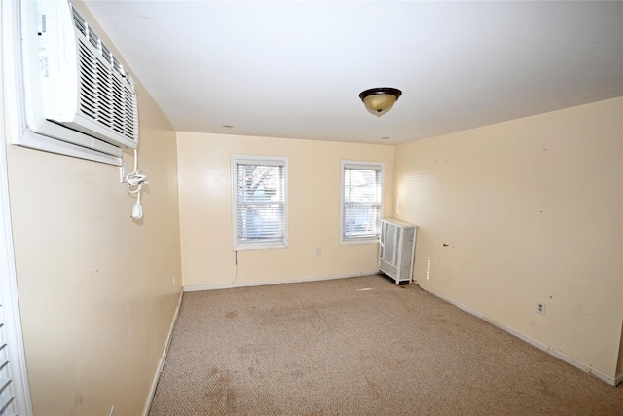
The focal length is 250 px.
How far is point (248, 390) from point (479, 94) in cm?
286

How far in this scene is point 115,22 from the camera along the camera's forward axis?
1142mm

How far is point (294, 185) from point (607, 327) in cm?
353

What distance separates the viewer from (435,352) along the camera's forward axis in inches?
93.8

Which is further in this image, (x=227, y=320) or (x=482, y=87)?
(x=227, y=320)

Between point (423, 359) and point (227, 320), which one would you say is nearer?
point (423, 359)

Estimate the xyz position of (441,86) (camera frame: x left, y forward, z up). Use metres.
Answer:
(-0.92, 1.79, 0.86)

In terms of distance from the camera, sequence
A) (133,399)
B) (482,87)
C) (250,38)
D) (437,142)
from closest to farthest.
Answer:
(250,38) → (133,399) → (482,87) → (437,142)

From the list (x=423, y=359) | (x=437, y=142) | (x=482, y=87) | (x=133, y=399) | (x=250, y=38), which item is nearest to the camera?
(x=250, y=38)

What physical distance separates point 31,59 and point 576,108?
3372 millimetres

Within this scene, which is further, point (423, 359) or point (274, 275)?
point (274, 275)

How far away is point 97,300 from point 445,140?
12.6 feet

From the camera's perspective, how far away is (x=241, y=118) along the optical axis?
272 centimetres

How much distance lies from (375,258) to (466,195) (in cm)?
190

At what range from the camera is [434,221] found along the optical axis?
3639mm

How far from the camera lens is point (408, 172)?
414cm

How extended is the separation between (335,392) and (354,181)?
10.1 ft

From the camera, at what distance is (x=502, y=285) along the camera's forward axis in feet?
9.04

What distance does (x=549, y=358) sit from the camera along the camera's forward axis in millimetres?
2305

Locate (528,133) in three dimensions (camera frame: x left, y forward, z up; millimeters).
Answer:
(-2125, 2488, 726)

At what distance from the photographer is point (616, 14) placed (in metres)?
1.05

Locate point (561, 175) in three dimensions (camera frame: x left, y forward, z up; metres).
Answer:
(-2.22, 2.25, 0.29)

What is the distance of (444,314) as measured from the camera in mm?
3098
